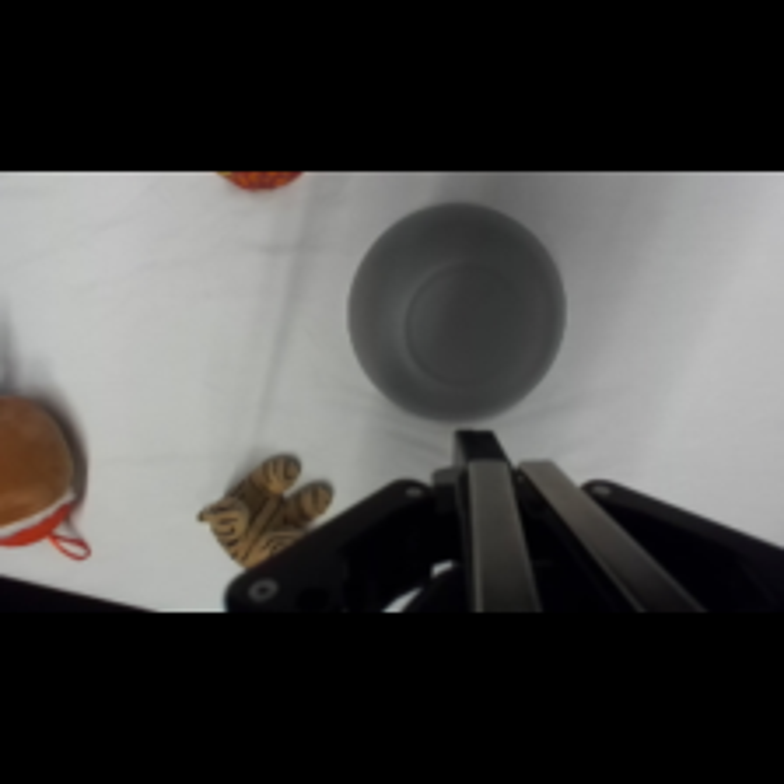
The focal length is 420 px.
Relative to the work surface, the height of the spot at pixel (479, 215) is 4 cm.
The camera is 35 cm above the work surface.
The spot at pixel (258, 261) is 0 cm above the work surface.
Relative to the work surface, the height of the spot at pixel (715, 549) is 27 cm.
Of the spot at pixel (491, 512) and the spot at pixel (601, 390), the spot at pixel (491, 512) is higher.
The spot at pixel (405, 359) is 6 cm above the work surface.
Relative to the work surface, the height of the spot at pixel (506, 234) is 5 cm.
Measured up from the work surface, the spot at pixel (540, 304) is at 6 cm.
